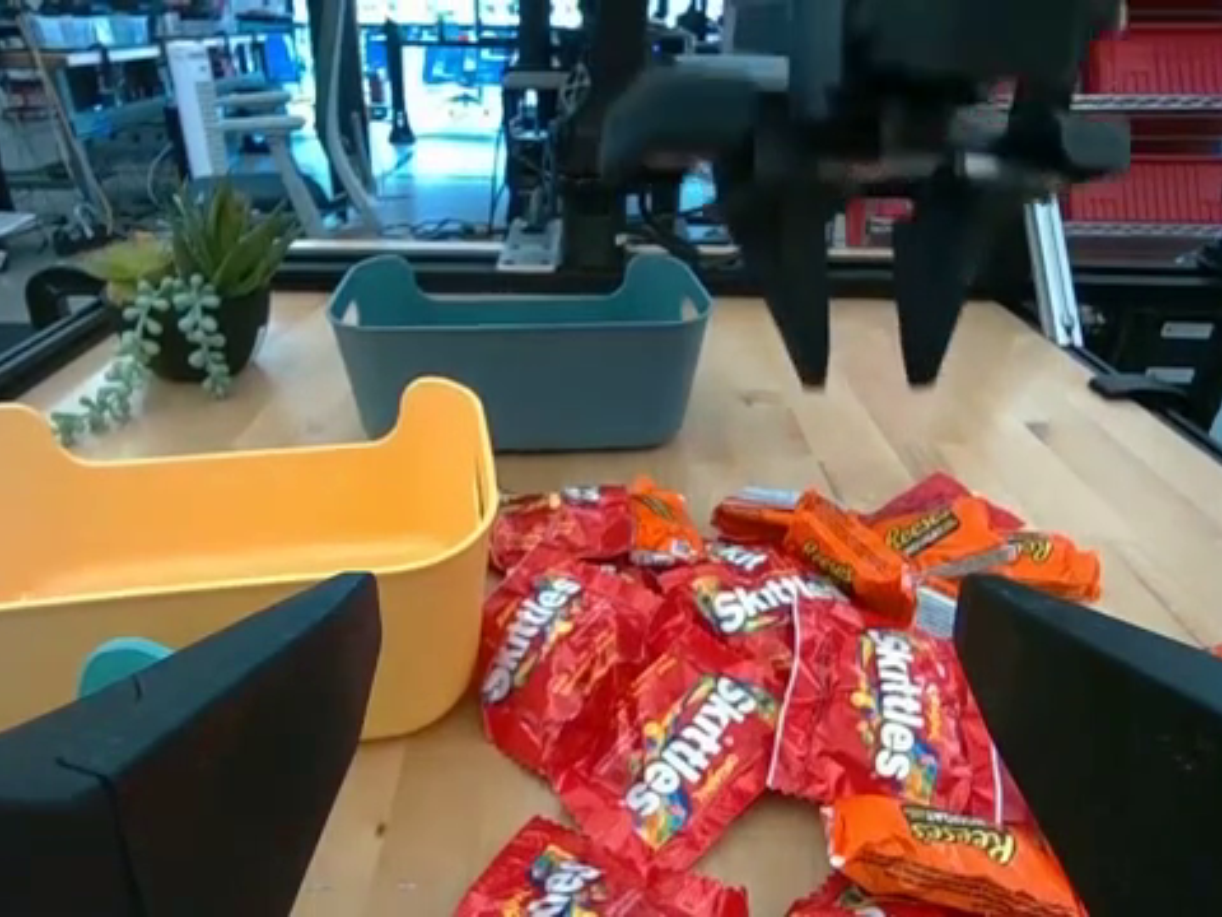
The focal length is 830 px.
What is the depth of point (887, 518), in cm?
37.3
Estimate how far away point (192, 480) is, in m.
0.345
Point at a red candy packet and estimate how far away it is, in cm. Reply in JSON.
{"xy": [655, 793], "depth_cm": 25.0}
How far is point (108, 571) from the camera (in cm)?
34.7
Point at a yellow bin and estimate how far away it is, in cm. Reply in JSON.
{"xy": [3, 551], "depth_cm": 32.2}
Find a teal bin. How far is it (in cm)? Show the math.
Pixel: (576, 365)
Edges: (342, 352), (698, 352)
Span in pixels = 698 - 342 = 356 px
Physical span ≈ 18.3 cm
Depth = focal length · physical span / span in pixels = 830 · 18.3 / 356 = 42.7 cm
